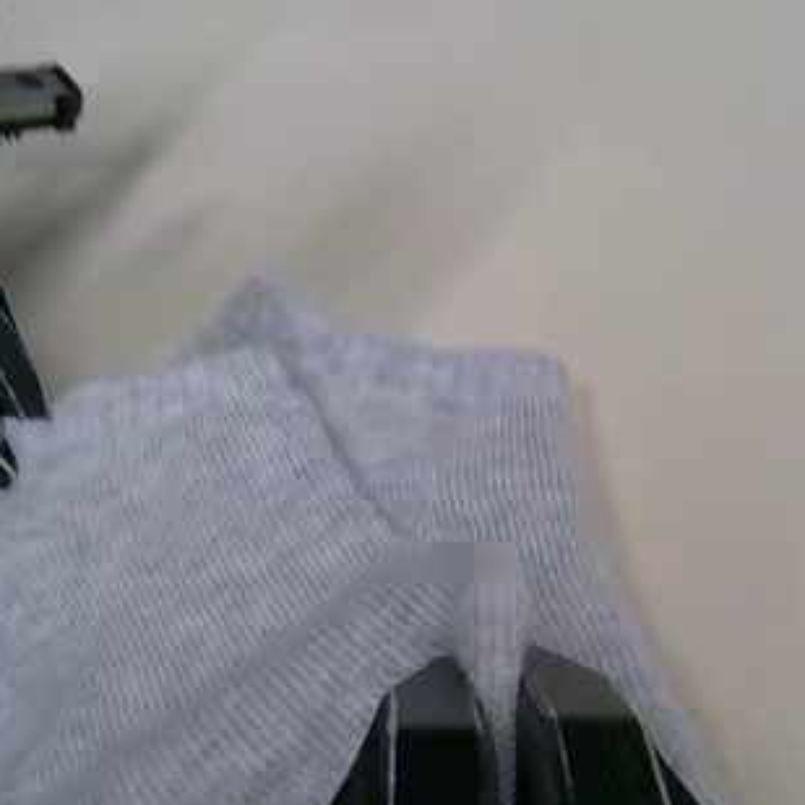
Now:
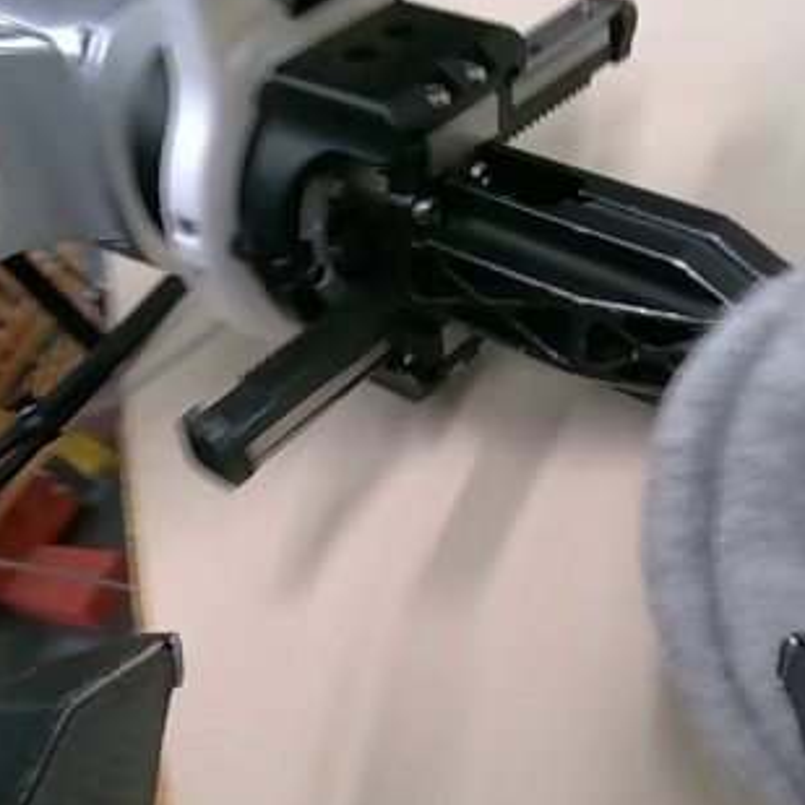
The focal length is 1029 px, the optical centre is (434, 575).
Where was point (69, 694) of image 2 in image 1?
on the gripper
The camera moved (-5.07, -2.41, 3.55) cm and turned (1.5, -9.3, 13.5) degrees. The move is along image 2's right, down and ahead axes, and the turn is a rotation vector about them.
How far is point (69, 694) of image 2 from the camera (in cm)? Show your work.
In image 1: it moves with the camera, so can't triangulate
Depth ≈ 7.8 cm
